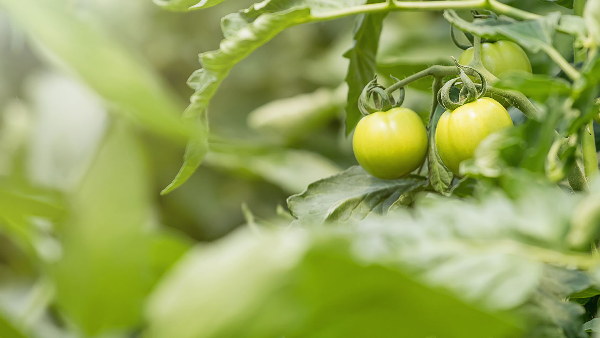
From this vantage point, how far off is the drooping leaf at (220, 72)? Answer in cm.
47.3

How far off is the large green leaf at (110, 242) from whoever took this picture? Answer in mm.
329

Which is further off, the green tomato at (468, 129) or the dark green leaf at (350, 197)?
dark green leaf

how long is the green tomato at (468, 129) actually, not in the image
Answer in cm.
5.4

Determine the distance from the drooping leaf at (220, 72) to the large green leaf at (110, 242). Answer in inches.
7.1

